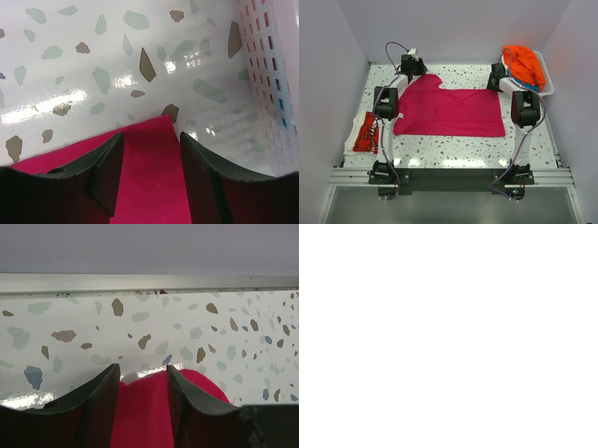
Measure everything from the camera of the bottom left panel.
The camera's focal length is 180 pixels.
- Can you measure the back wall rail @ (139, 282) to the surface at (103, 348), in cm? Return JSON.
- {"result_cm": 9.6}
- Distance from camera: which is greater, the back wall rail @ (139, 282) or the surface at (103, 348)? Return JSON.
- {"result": "back wall rail @ (139, 282)"}
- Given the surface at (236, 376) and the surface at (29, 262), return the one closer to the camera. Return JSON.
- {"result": "surface at (29, 262)"}
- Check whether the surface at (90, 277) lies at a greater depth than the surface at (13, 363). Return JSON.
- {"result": true}
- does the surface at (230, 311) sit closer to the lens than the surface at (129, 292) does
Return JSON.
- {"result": false}
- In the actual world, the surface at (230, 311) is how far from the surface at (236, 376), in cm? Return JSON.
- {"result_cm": 9.1}
